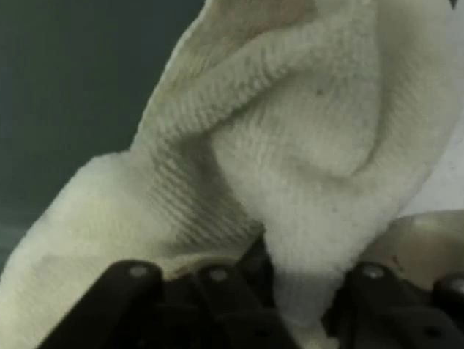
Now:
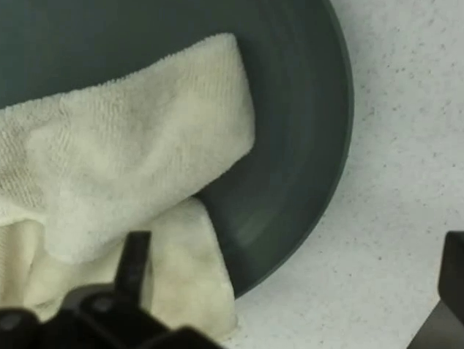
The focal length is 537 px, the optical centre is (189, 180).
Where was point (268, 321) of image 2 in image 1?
hidden
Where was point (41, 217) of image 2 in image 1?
moved
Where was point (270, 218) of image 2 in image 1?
hidden
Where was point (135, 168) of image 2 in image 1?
moved
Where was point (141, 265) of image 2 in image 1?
on the gripper
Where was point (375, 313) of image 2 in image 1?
out of view
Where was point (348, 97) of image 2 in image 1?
out of view
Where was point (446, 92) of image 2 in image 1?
out of view
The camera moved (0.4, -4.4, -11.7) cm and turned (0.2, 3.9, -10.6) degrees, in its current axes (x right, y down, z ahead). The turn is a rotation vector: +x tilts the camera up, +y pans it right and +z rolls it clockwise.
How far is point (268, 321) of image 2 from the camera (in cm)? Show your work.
Match in image 1: hidden, so can't triangulate
Depth ≈ 39.0 cm
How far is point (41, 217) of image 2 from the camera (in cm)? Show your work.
Match in image 1: it moved, so can't triangulate
Depth ≈ 26.2 cm
